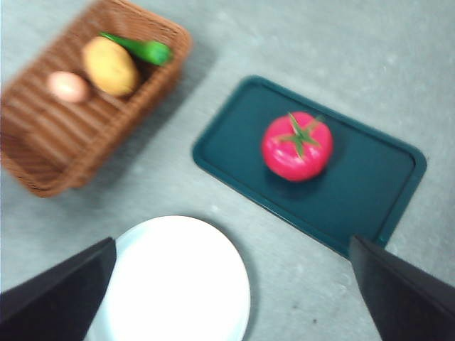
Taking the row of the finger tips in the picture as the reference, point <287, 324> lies below it.
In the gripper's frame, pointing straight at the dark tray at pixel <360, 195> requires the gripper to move down.
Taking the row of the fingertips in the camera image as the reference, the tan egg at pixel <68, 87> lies above it.
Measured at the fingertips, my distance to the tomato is 9.7 in.
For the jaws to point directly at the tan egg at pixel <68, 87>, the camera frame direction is up.
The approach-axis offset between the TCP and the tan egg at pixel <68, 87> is 14.4 in.
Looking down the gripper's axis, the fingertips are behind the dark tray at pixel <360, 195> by 9.6 in.
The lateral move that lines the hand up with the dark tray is 6.0 in to the right.
